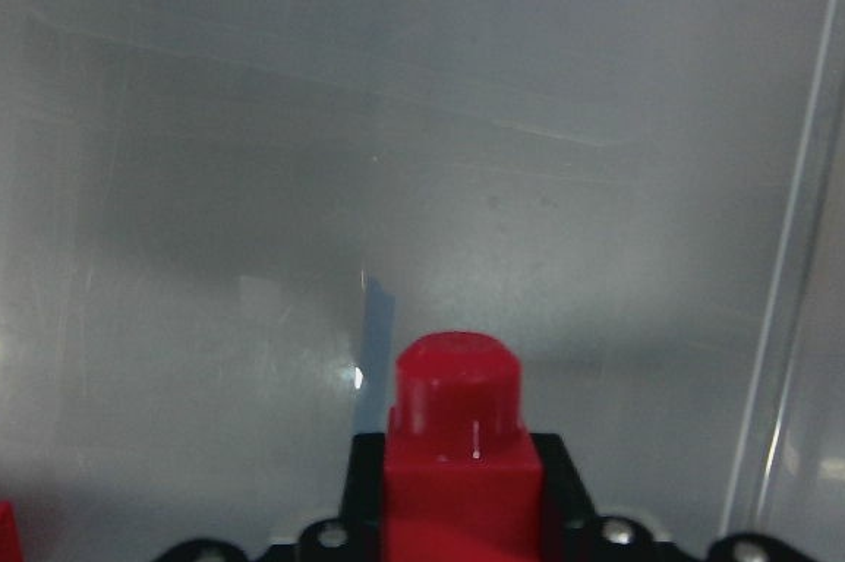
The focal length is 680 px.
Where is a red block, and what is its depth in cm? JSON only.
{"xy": [463, 471], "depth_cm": 13.3}
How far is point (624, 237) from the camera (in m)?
0.234
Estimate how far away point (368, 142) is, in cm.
21.9
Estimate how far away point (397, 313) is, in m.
0.226
